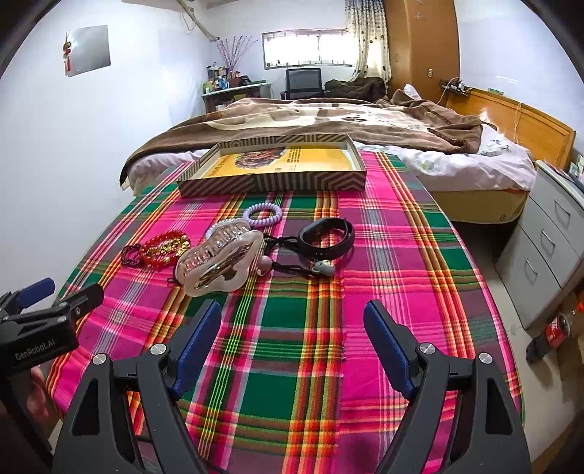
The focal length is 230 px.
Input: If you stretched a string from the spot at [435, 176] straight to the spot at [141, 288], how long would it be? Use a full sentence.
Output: The Euclidean distance from the spot at [435, 176] to the spot at [141, 288] measures 0.803 m.
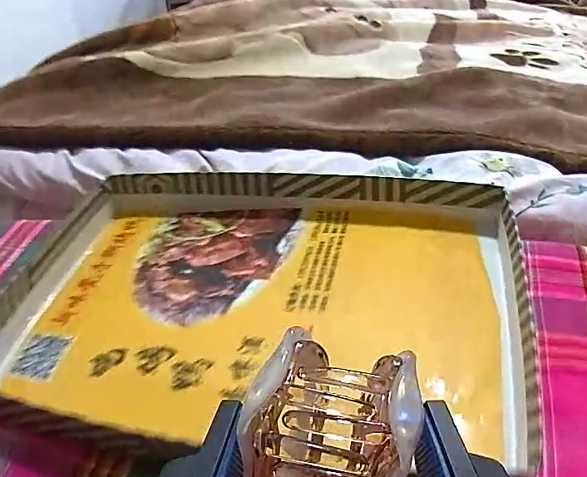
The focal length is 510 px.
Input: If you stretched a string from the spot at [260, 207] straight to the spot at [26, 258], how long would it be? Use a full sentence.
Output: The Euclidean distance from the spot at [260, 207] to the spot at [26, 258] measures 0.210 m.
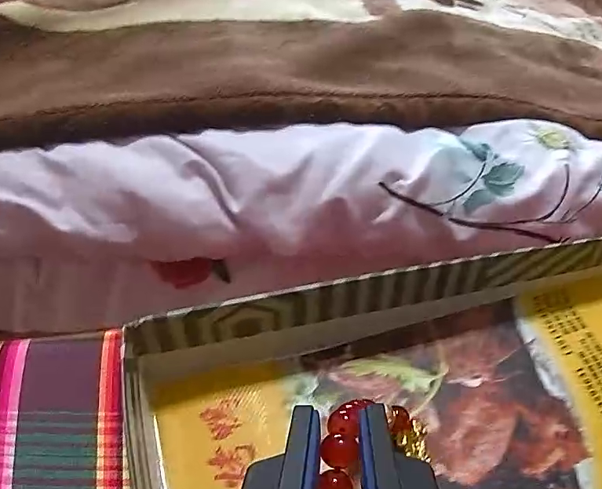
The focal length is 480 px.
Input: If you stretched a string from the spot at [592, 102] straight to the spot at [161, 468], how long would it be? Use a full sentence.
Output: The Euclidean distance from the spot at [592, 102] to the spot at [161, 468] measures 0.668 m.
